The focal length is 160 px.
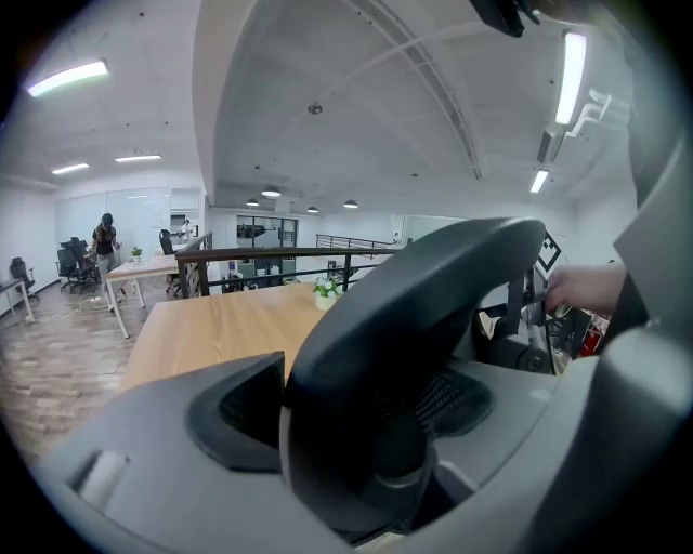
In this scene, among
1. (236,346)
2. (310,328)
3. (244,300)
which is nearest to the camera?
(236,346)

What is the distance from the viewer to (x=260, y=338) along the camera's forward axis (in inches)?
23.71

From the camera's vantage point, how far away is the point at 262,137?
2940 mm

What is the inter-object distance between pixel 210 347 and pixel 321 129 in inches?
164.48

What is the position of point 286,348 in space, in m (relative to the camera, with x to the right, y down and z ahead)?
(-0.227, 0.283, 0.568)

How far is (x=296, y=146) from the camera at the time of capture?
350.8 centimetres

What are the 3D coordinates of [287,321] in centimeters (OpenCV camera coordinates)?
(-28.4, 23.0, 74.9)

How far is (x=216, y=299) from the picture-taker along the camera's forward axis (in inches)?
33.69

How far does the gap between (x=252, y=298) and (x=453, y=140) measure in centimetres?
441.8

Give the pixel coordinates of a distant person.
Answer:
(105, 243)

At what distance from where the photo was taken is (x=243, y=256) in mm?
1154

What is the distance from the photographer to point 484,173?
11.055ft

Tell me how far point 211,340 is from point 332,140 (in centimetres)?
446.6

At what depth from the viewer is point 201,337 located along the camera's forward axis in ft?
1.717

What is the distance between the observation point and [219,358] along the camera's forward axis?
448mm

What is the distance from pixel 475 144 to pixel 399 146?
1.766 meters

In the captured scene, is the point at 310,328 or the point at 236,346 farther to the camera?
the point at 310,328
